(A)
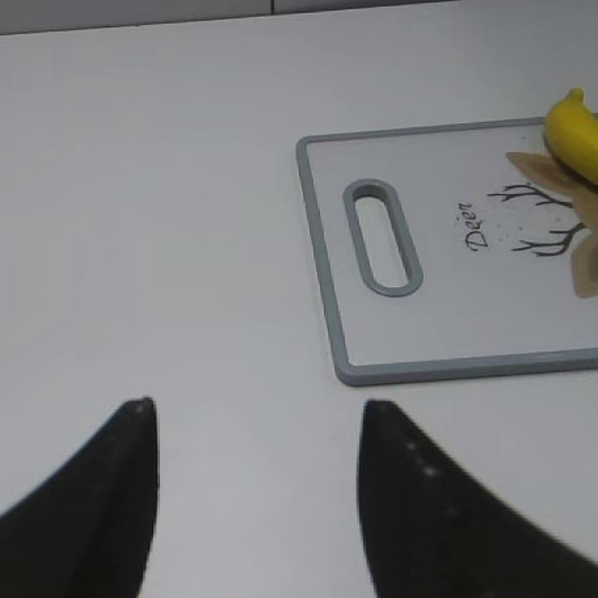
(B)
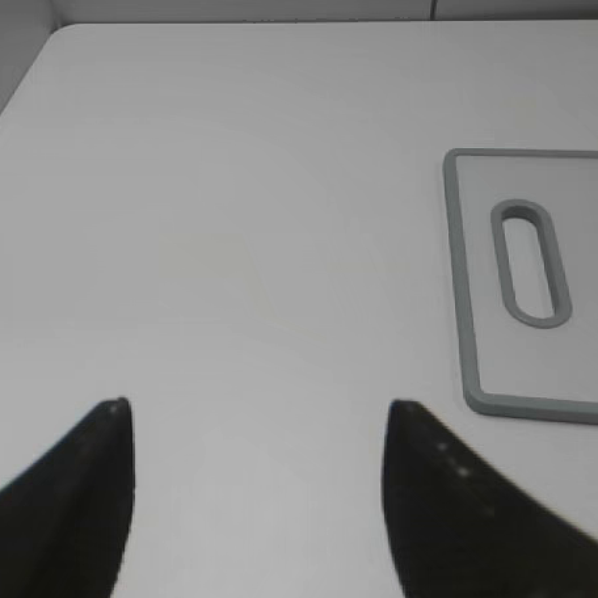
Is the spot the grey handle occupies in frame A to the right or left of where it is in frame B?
Left.
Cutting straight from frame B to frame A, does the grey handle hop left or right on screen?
Left.
